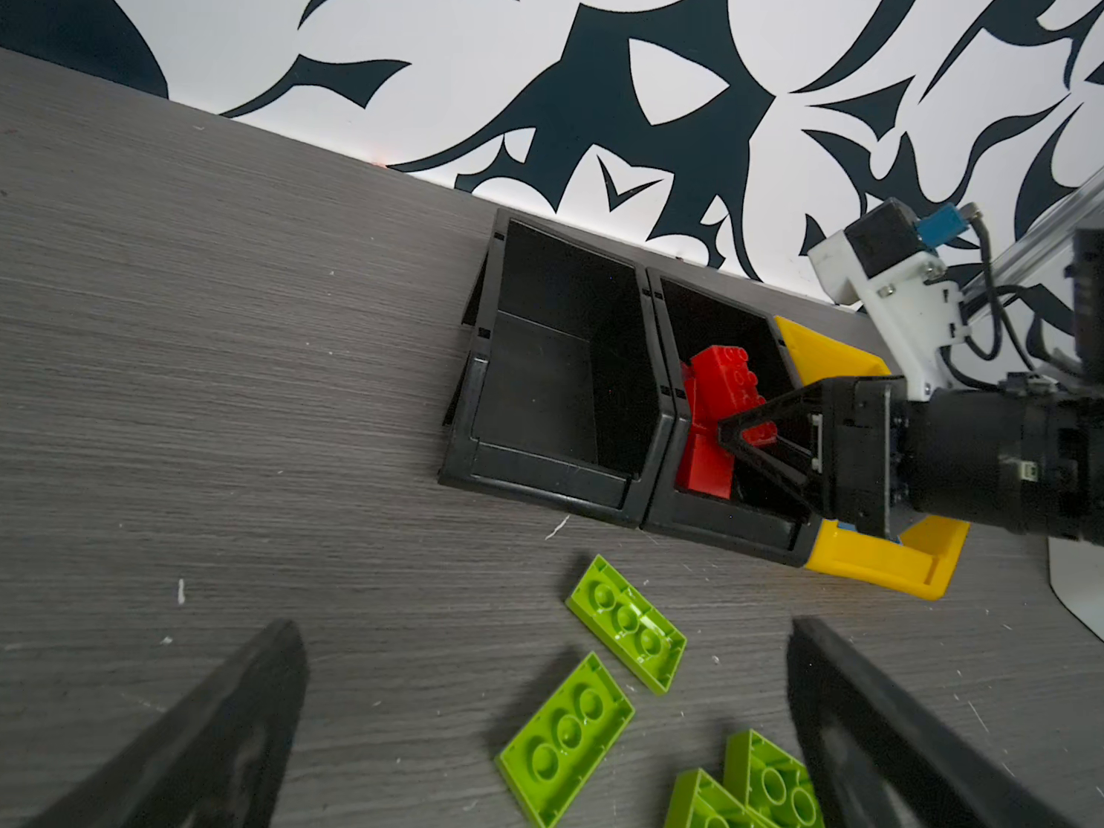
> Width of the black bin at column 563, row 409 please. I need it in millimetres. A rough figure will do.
120 millimeters
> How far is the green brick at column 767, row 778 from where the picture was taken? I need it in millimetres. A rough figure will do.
242 millimeters
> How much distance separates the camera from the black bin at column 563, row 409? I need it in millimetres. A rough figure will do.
367 millimeters
